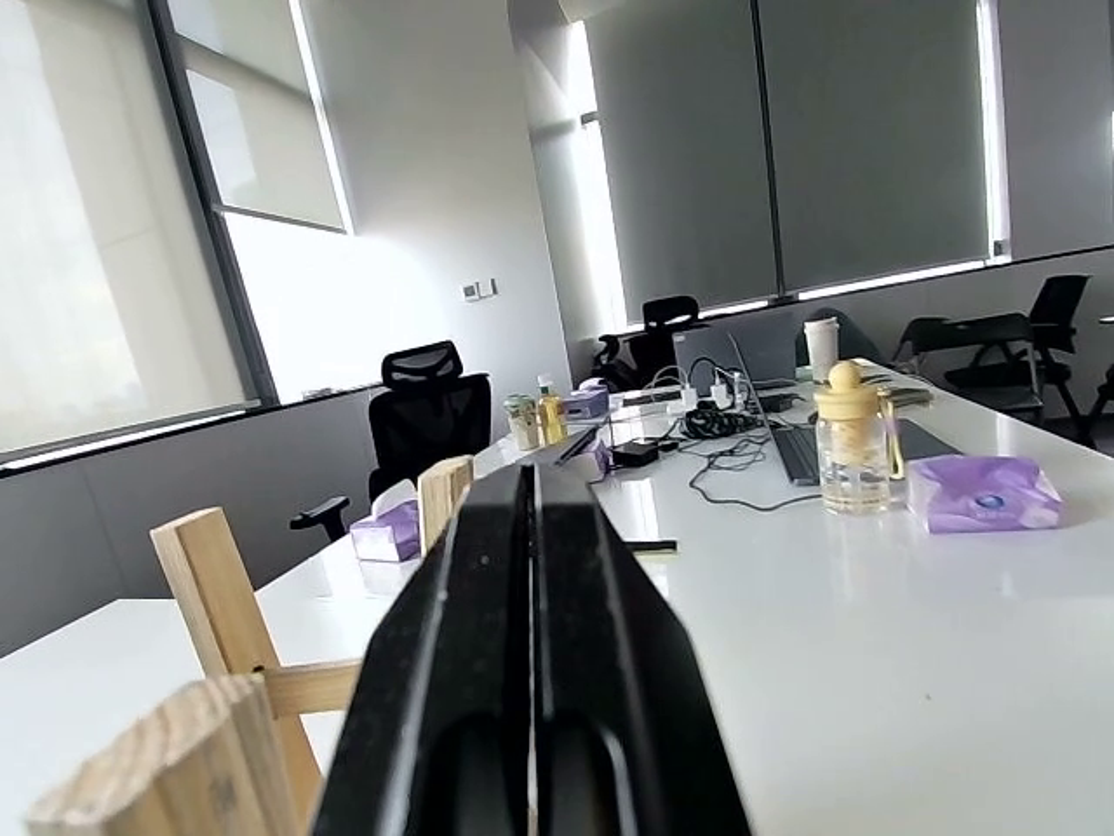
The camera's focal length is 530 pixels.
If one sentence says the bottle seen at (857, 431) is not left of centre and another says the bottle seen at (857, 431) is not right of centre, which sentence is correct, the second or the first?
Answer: The first
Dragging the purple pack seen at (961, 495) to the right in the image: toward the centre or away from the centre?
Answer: Away from the centre
